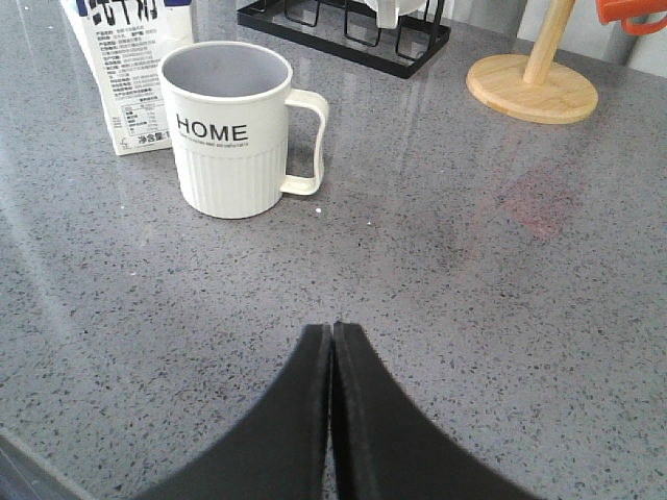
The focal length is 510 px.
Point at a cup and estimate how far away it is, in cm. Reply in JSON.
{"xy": [240, 125], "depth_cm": 30.9}
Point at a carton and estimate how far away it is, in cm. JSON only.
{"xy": [123, 35], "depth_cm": 35.0}
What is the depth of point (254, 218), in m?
0.36
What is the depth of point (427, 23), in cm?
61.3
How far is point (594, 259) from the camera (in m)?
0.36
